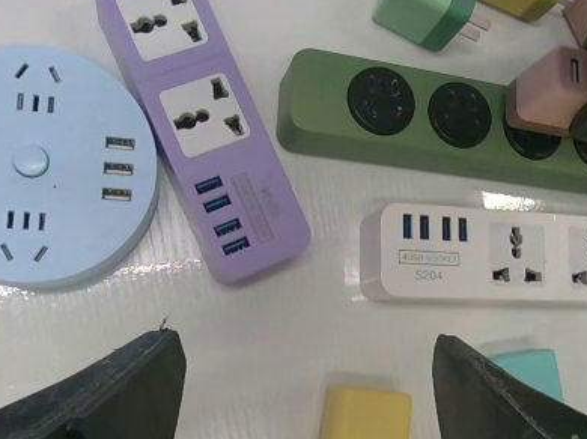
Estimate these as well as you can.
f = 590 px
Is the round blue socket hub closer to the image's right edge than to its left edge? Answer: No
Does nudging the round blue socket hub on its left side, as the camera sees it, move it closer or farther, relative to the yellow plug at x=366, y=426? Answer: Closer
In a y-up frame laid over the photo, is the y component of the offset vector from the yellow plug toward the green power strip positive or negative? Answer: Positive
